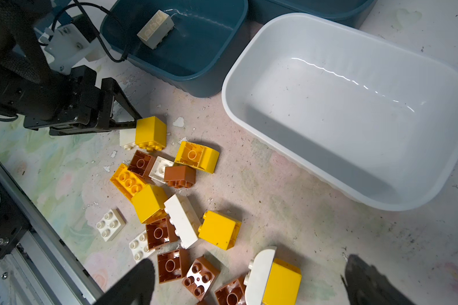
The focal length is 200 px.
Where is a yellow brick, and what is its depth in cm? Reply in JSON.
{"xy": [285, 276], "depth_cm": 20.3}
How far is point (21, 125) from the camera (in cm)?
40.4
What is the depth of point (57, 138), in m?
0.372
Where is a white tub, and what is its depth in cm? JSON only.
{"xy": [367, 111], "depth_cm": 26.2}
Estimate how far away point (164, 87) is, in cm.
35.1
